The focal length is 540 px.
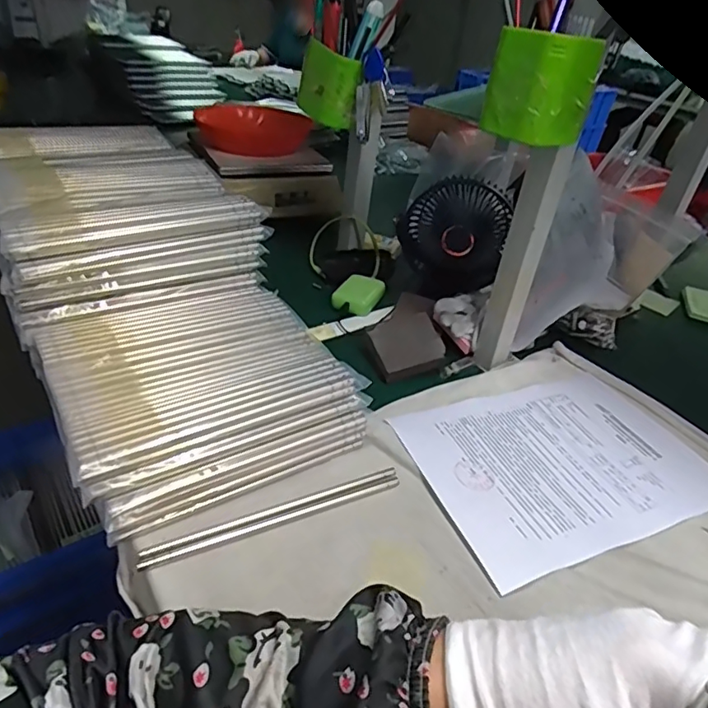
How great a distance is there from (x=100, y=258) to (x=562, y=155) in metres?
0.444

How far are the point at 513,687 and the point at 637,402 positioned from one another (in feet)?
1.744

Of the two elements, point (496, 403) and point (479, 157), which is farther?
point (479, 157)

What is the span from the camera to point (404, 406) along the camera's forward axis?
1.951 ft

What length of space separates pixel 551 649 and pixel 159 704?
0.549 feet

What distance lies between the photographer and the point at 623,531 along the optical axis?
484mm

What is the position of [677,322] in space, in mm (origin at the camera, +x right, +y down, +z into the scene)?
(512, -50, 854)

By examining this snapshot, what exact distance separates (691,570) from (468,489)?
19.4 centimetres

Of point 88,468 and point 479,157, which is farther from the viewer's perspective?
point 479,157

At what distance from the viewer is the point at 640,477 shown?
54.5 cm

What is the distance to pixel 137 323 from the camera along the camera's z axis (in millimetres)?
523

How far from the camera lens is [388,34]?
619mm

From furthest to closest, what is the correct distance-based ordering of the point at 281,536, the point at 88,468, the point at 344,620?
1. the point at 281,536
2. the point at 88,468
3. the point at 344,620

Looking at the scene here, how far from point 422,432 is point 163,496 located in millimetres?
258

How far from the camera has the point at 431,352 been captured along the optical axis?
63.9 cm

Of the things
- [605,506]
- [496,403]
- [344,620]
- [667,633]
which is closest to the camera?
[667,633]

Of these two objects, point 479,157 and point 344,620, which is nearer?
point 344,620

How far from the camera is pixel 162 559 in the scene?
0.415 metres

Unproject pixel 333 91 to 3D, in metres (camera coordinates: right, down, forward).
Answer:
(-0.024, -0.317, 0.652)

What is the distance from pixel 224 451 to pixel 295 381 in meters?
0.089

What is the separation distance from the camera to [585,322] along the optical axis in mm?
728

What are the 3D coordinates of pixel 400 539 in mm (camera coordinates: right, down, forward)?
(40, 158, 459)

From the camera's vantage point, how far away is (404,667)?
8.52 inches
